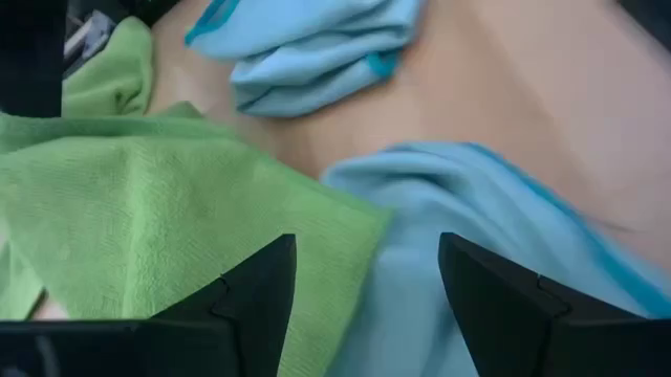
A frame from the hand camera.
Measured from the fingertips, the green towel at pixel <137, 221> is 10.0 centimeters away.
